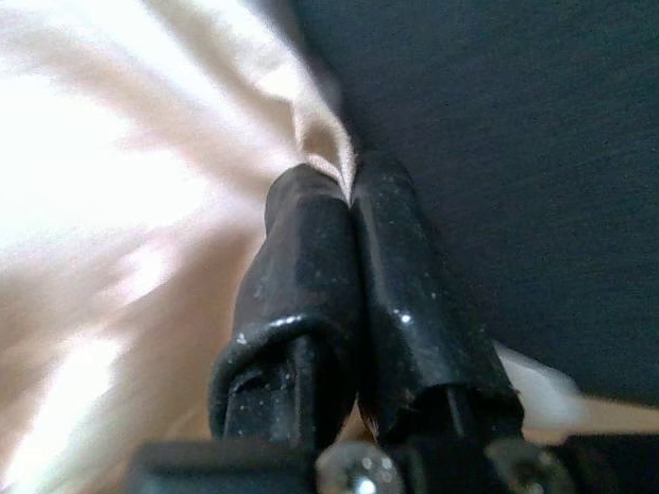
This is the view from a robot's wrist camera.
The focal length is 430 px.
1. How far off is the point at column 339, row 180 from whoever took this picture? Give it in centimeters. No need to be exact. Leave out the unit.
8
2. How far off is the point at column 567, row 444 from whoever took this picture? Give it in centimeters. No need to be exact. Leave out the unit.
6
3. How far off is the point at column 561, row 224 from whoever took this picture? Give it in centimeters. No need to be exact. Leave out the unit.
18
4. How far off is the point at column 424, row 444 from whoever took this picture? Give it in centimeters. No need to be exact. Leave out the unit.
6
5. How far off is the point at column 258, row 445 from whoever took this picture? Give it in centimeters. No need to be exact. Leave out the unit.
5
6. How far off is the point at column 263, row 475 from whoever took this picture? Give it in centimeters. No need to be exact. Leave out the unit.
5
